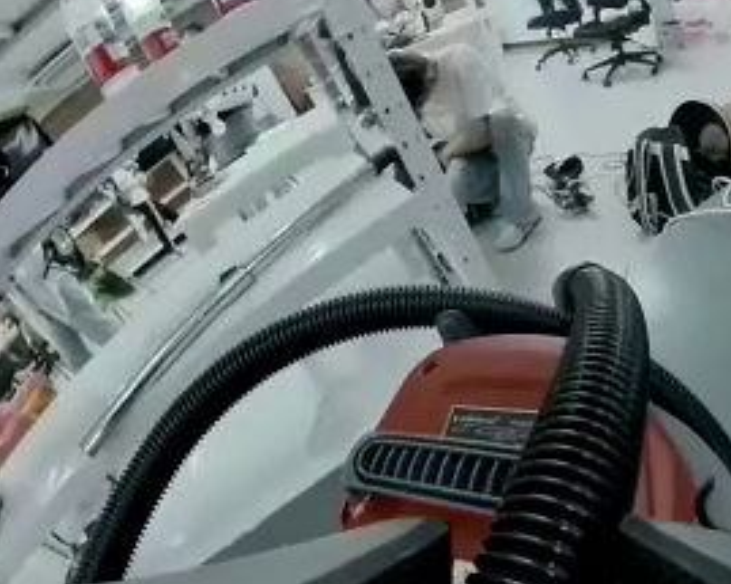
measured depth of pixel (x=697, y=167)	90.0 cm
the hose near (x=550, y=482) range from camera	9.0 cm
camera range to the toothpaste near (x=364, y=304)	Toothpaste not visible
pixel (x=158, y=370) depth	75.7 cm
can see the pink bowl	No
